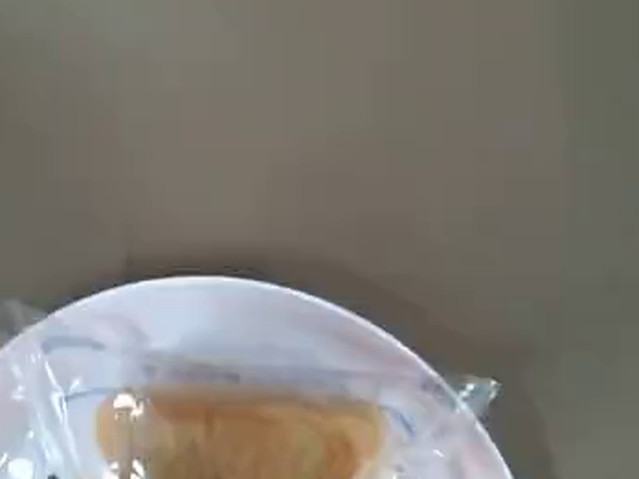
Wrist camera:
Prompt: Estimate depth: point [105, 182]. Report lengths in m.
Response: 0.223 metres

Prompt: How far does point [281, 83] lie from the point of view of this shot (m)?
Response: 0.225 metres

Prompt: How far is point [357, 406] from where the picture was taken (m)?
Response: 0.198 metres

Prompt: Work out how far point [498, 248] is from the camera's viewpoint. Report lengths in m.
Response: 0.216 metres

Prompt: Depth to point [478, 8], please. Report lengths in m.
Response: 0.225 metres

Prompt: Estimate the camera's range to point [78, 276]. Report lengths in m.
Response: 0.219 metres

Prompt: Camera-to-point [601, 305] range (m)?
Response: 0.213 metres

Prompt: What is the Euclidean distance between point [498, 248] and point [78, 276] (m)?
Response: 0.129 metres

